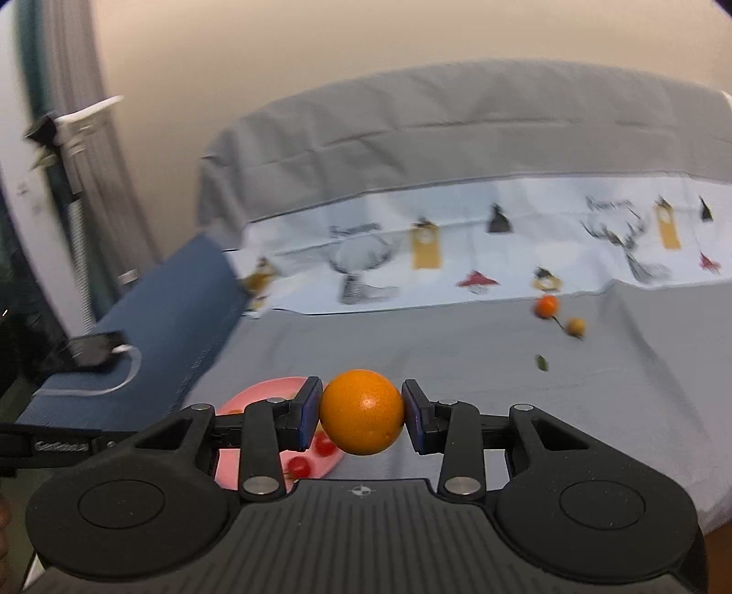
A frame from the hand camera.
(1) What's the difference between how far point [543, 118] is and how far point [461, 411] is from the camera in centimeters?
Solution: 51.8 centimeters
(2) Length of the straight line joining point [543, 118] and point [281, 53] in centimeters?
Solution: 67.9 centimeters
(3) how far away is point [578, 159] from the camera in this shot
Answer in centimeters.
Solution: 62.1 centimeters
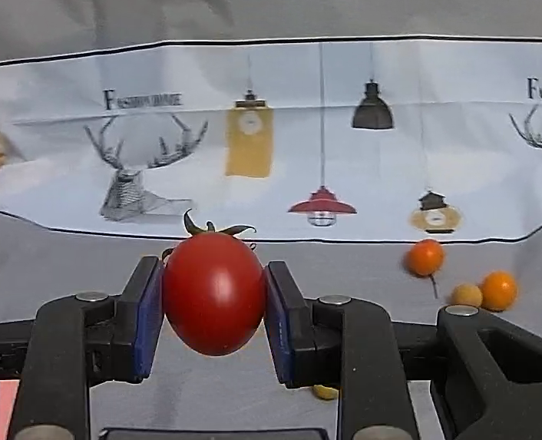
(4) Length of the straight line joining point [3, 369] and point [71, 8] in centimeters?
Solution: 74.4 centimeters
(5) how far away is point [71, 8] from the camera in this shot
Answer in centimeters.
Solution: 72.1 centimeters
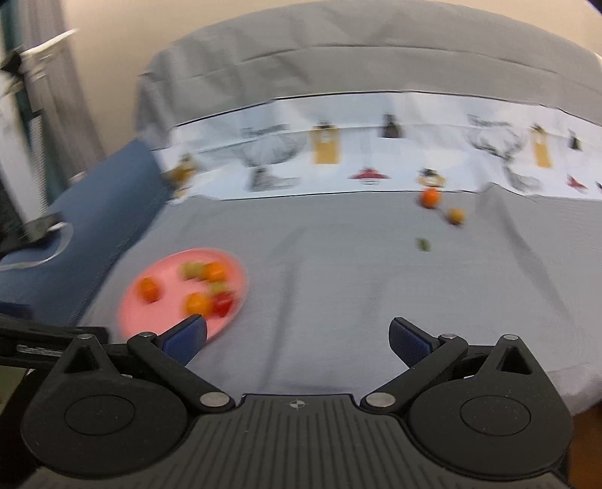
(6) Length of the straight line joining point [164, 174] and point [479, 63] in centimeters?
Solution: 89.3 centimeters
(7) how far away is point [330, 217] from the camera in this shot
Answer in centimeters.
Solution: 50.7 centimeters
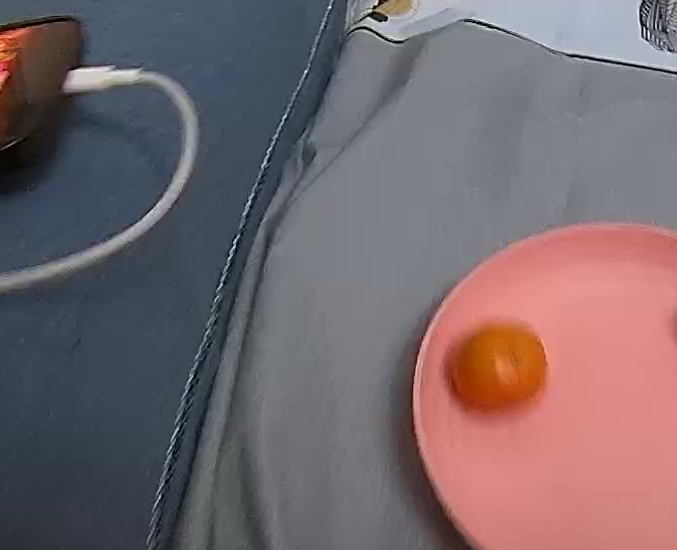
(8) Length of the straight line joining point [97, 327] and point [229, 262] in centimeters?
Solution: 11.5 centimeters
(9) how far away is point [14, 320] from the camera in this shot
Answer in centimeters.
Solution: 20.0 centimeters
